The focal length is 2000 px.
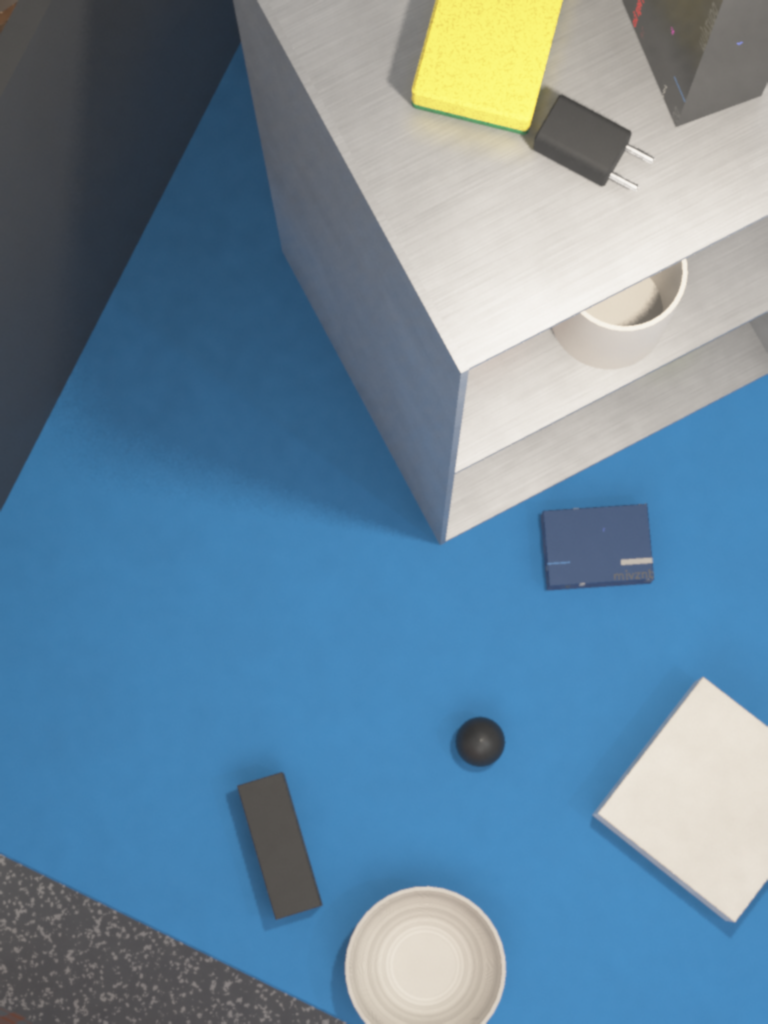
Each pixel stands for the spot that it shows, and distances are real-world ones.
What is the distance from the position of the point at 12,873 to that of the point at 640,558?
1010 mm

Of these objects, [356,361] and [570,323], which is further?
[356,361]

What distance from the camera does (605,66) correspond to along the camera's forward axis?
1.169 metres

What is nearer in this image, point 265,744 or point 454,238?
point 454,238

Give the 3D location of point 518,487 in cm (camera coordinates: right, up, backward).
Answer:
(11.8, 2.2, -176.2)

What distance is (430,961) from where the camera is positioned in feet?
5.557

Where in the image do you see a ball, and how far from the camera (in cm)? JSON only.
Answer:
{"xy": [480, 741], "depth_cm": 168.6}

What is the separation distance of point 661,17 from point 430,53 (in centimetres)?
13.3

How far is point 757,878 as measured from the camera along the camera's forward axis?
165.8 centimetres

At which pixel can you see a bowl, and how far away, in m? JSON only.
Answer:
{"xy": [425, 960], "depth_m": 1.694}

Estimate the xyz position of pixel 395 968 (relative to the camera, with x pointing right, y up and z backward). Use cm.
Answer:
(1.0, -38.6, -169.3)

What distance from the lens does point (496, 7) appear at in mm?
1149

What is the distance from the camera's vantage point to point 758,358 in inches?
70.07

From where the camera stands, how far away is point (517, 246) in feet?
3.776

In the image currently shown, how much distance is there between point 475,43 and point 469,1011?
0.861 m

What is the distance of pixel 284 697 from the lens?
5.699 feet

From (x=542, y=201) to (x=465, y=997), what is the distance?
0.788m

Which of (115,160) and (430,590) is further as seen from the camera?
(430,590)

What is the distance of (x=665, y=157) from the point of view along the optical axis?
1.159m
